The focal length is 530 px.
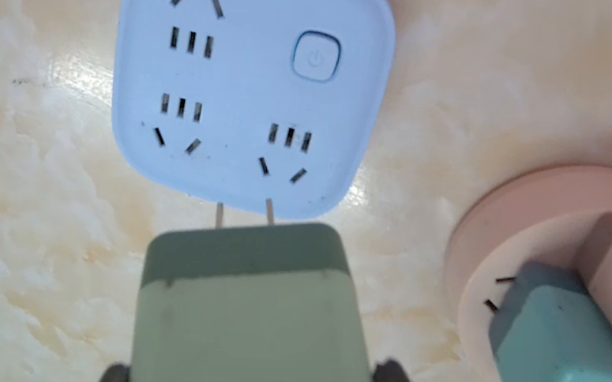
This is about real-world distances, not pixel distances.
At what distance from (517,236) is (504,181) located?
0.029 metres

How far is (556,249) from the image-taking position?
0.712 ft

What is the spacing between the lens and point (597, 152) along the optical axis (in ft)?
0.748

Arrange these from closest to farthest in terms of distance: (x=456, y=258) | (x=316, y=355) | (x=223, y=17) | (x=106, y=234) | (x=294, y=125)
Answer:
(x=316, y=355) → (x=223, y=17) → (x=294, y=125) → (x=456, y=258) → (x=106, y=234)

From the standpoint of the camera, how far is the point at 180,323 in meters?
0.094

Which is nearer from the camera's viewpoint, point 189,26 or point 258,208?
point 189,26

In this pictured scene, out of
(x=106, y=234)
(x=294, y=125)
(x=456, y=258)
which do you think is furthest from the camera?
(x=106, y=234)

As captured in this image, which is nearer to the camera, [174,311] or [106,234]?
[174,311]

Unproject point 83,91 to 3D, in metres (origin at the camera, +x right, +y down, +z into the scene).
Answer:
(-0.100, -0.042, 0.225)

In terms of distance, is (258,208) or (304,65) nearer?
(304,65)

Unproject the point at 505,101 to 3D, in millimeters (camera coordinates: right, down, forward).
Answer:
(78, -35, 218)

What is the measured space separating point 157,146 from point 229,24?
0.185 feet

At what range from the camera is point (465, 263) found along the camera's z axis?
236 mm

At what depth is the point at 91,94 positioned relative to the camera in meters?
0.226

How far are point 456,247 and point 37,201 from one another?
7.89 inches

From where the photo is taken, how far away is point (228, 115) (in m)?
0.194

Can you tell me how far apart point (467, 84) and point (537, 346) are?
0.090 m

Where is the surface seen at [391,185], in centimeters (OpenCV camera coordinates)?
(3.6, -0.4, 24.1)

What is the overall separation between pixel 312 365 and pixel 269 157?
0.385 feet

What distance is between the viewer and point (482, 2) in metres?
0.198

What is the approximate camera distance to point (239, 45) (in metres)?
0.179

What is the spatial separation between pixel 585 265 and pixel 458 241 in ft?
0.160

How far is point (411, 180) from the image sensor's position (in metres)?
0.240
